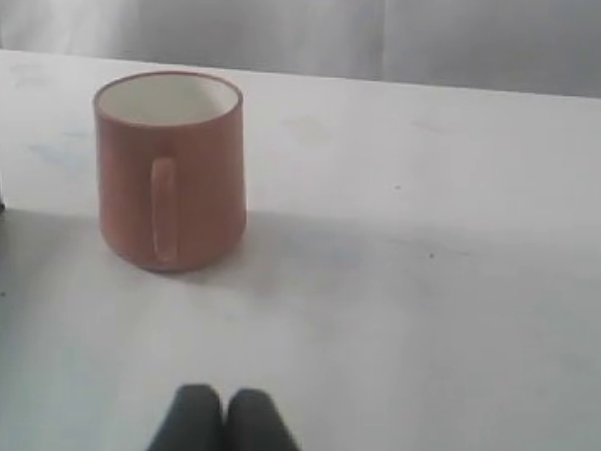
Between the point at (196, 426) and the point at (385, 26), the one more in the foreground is the point at (196, 426).
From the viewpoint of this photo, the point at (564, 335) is 17.1 in away.
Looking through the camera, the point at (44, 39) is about 34.4 in away.
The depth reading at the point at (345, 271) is 18.7 in.
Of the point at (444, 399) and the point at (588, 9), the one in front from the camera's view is the point at (444, 399).
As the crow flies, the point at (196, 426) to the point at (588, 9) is 29.8 in.
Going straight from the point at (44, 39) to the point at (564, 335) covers 25.6 in.
